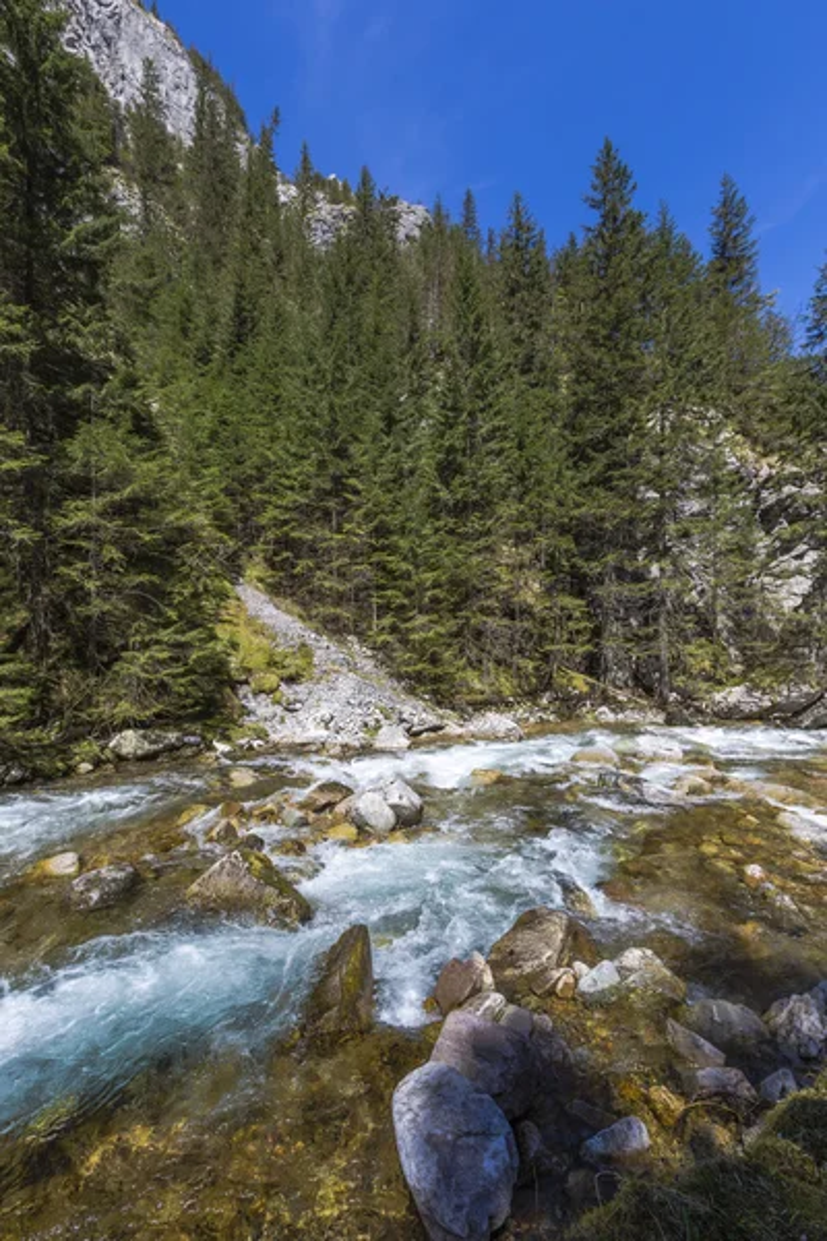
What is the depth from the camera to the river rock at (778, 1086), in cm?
370.7
